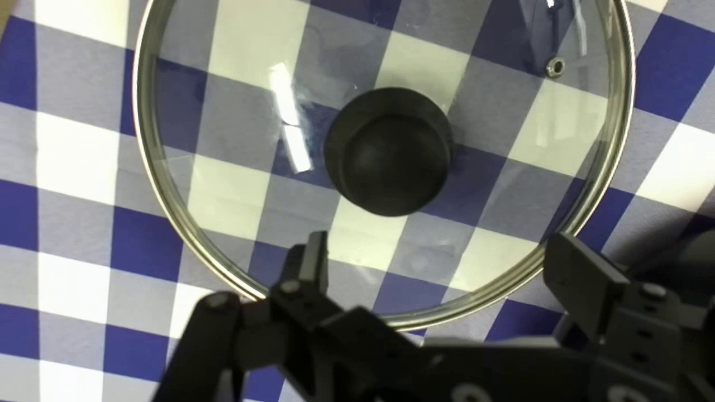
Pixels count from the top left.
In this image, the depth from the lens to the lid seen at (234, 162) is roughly 22.0 centimeters.
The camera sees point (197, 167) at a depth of 22.1 centimeters.
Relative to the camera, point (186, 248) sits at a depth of 24.1 centimeters.
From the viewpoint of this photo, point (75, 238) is 23.7 centimeters away.
